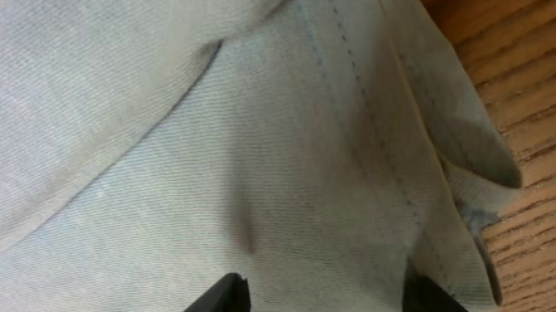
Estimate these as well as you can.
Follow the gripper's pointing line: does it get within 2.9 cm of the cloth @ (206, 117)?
no
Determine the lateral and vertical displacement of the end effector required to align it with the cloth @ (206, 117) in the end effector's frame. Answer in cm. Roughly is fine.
3 cm to the left, then 4 cm up
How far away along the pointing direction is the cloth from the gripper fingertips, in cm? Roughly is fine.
2 cm
